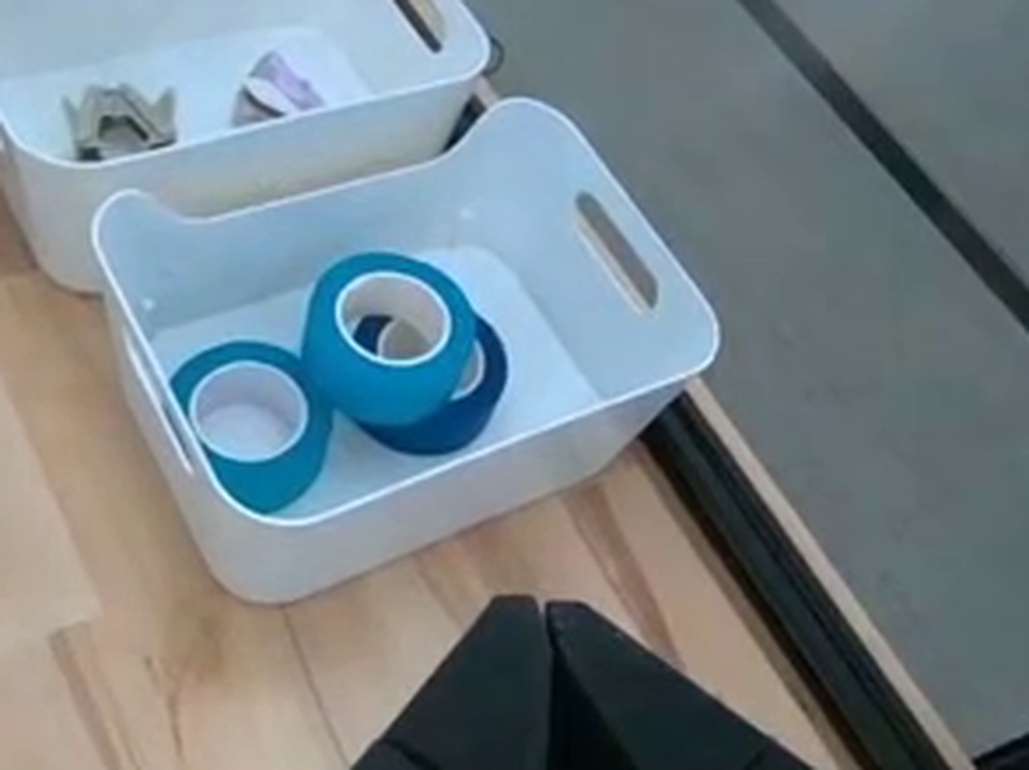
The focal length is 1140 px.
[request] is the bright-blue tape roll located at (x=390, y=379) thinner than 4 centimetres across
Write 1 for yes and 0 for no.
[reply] 0
